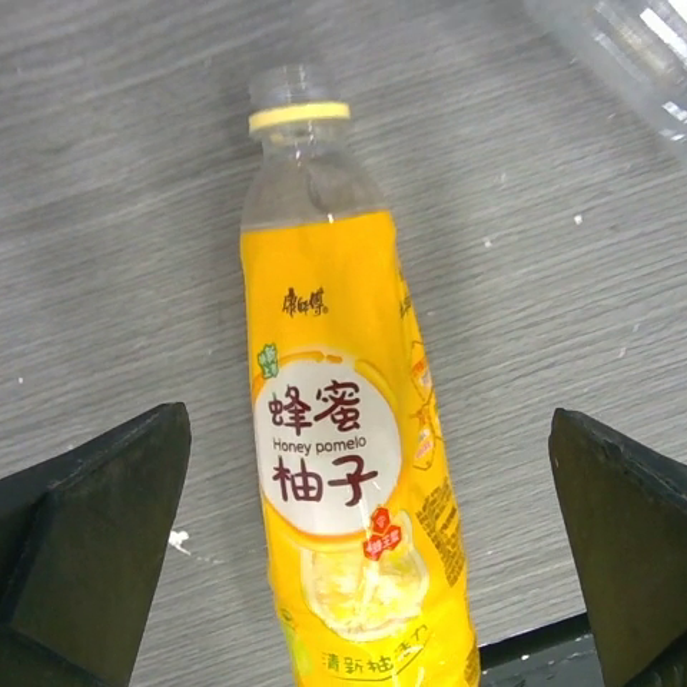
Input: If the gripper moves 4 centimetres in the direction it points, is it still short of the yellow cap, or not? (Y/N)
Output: Y
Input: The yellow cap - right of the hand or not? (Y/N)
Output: N
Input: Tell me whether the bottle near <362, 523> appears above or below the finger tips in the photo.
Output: below
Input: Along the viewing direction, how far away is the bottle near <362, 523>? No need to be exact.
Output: 18 centimetres
